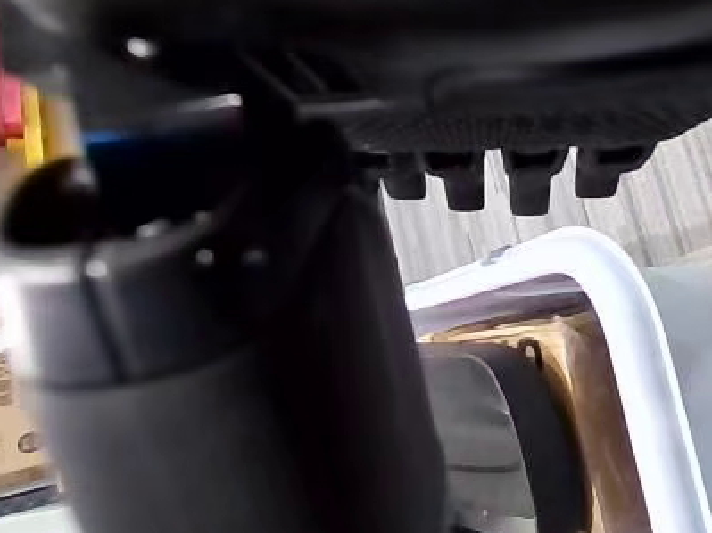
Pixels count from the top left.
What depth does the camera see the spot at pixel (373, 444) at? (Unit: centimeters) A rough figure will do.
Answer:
6 centimeters
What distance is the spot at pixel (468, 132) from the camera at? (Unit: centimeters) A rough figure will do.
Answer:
7 centimeters
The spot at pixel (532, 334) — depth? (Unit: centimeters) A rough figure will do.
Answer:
33 centimeters
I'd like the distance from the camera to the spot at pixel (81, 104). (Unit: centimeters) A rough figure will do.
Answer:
6 centimeters
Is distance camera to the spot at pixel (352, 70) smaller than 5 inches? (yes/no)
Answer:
Yes
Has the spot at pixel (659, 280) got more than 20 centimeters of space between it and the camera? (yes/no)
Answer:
Yes
